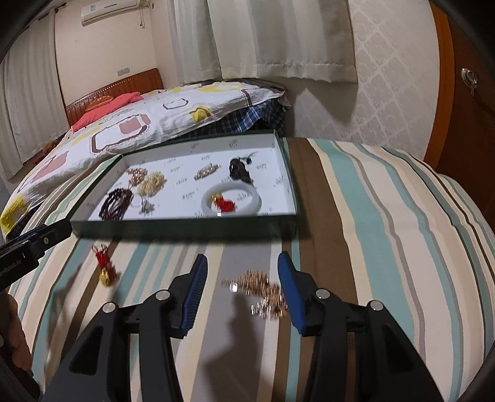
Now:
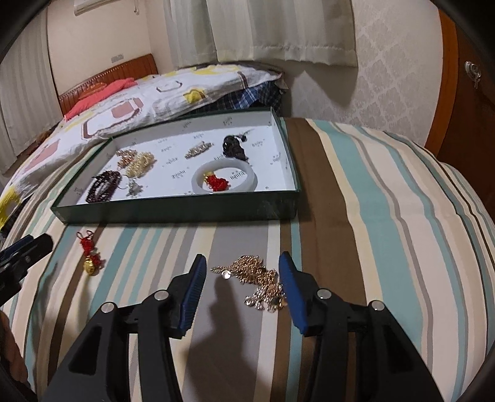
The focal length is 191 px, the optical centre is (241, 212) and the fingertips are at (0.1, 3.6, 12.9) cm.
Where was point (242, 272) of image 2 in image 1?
[248, 285]
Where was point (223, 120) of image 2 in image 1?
[229, 142]
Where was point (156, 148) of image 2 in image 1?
[165, 168]
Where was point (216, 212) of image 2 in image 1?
[223, 231]
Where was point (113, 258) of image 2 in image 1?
[128, 272]
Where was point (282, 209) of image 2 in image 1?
[283, 228]
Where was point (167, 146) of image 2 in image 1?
[176, 166]
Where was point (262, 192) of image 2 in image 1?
[266, 213]
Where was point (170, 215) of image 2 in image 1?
[181, 232]
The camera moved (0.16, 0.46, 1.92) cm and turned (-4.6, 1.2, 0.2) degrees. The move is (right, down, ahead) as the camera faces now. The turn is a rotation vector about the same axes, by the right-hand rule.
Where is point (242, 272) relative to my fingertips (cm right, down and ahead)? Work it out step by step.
Match in image 1: (248, 285)
Lens distortion: small
Without the rotation = (248, 285) rotated by (4.6, -1.2, -0.2) degrees = (244, 268)
Disparity in y = 268 - 272 = -4 px, too small to triangulate
Depth ≈ 13.4 cm
Right of the camera ≈ 0.1 cm
Down from the camera ≈ 4.4 cm
From the fingertips = (right, down, depth) - fingertips = (0.1, 4.4, 13.4) - (0.1, 3.6, 12.9) = (0.0, 0.8, 0.5) cm
If I closed now, would that point be between the fingertips? yes
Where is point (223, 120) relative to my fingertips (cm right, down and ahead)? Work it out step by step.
Match in image 1: (229, 142)
Lens distortion: small
Without the rotation = (229, 142) rotated by (4.6, -1.2, -0.2) degrees = (224, 124)
Disparity in y = 124 - 120 = 4 px, too small to triangulate
Depth ≈ 29.4 cm
Right of the camera ≈ -3.2 cm
Down from the camera ≈ -15.5 cm
From the fingertips = (right, down, depth) - fingertips = (-3.2, -15.5, 29.4) - (0.1, 3.6, 12.9) = (-3.3, -19.1, 16.5) cm
If I closed now, would that point be between the fingertips? no
